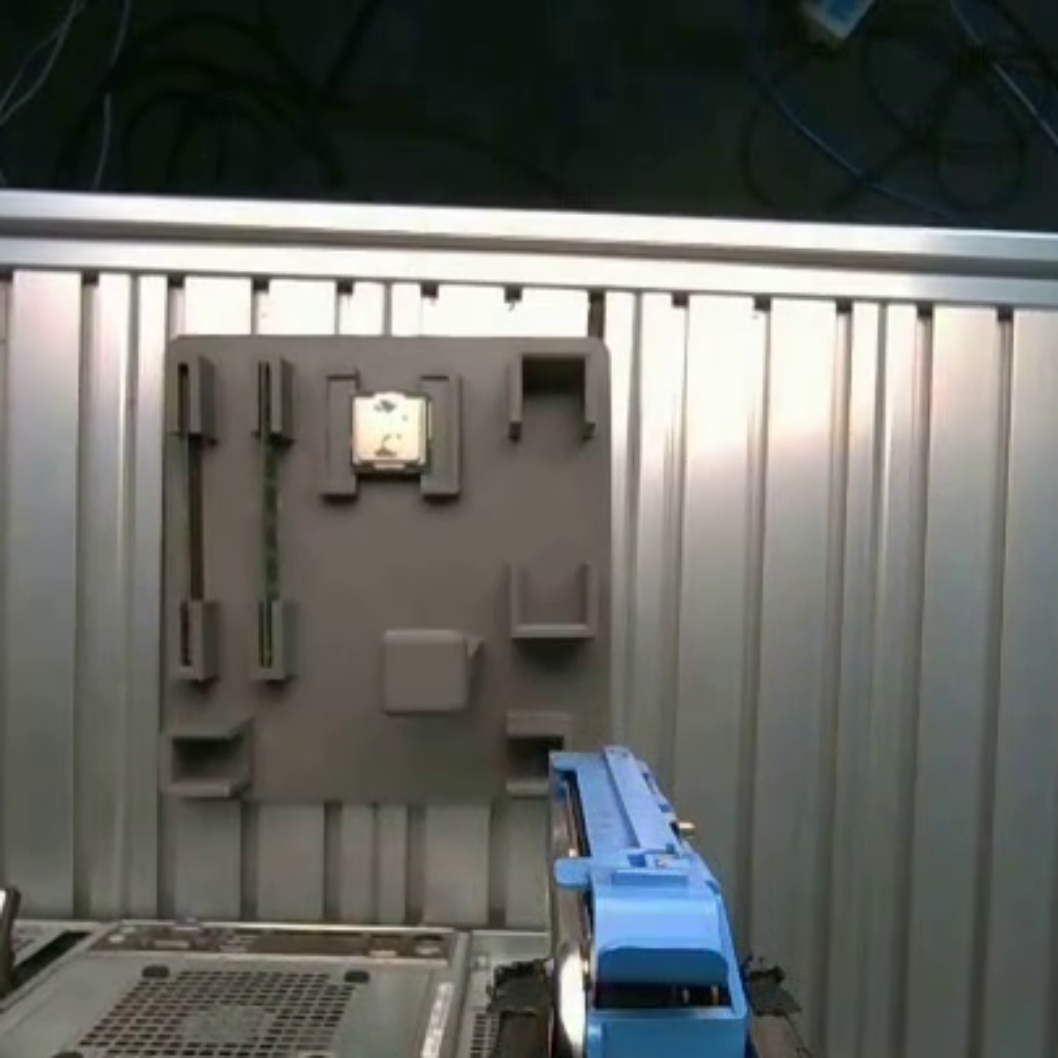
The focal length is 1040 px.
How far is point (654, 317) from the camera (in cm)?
49.2
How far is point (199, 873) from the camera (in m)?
0.492
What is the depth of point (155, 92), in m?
1.288
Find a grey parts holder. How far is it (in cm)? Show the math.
Location: (385, 508)
Edge pixels: (386, 338), (386, 800)
Apparent span = 800 - 338 = 462 px
True span: about 21.6 cm
Distance = focal length * true span / apparent span = 1040 * 21.6 / 462 = 48.6 cm
